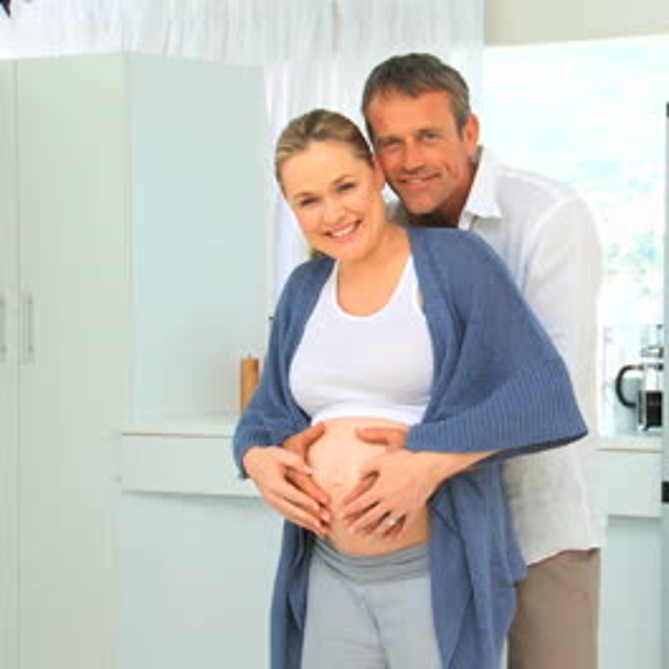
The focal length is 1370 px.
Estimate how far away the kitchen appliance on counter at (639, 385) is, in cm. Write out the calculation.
Edges: (647, 326), (645, 432)
Physical size ≈ 29.1 cm
Size in the image = √((647 − 645)² + (432 − 326)²) = 106 px
Depth = focal length × physical size ÷ size in the image = 1370 × 29.1 ÷ 106 = 376.1 cm
